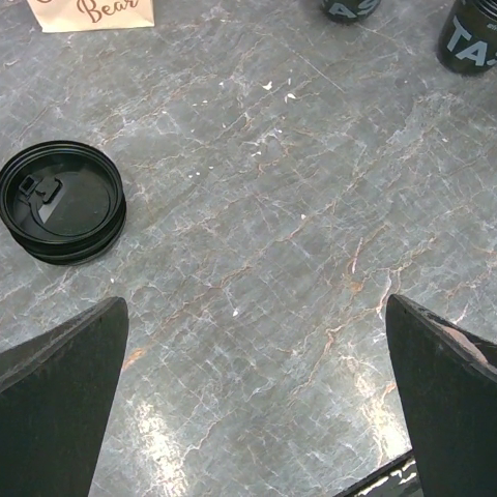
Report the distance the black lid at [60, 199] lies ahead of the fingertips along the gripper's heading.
0.174 meters forward.
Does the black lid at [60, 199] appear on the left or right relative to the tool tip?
Pretty sure it's left.
